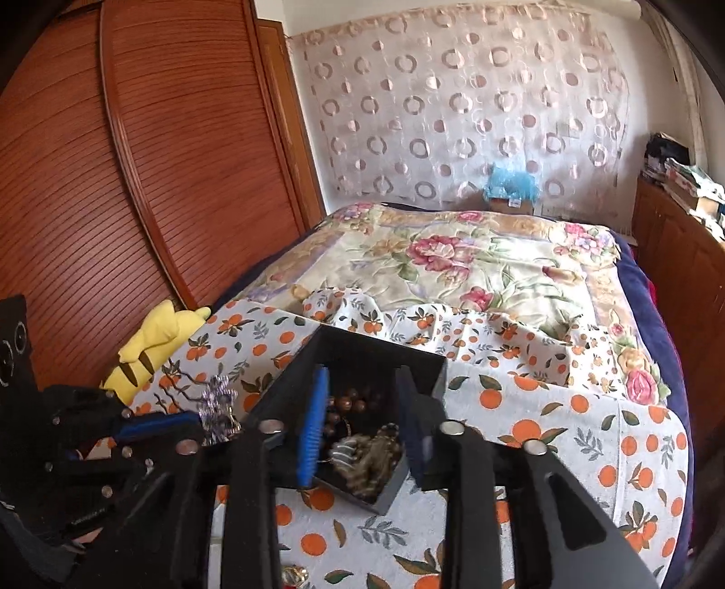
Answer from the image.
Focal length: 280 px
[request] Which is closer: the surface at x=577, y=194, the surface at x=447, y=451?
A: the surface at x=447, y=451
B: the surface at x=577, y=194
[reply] A
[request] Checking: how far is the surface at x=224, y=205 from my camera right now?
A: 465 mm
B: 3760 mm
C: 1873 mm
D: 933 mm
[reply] D
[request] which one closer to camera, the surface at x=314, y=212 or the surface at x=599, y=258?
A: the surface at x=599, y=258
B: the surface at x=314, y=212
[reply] A
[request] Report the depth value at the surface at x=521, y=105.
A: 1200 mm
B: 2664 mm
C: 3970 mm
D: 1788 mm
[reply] A
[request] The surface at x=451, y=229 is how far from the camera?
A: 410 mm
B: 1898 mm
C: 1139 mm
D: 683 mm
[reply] C
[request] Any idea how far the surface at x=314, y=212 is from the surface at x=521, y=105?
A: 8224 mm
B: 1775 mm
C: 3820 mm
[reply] B
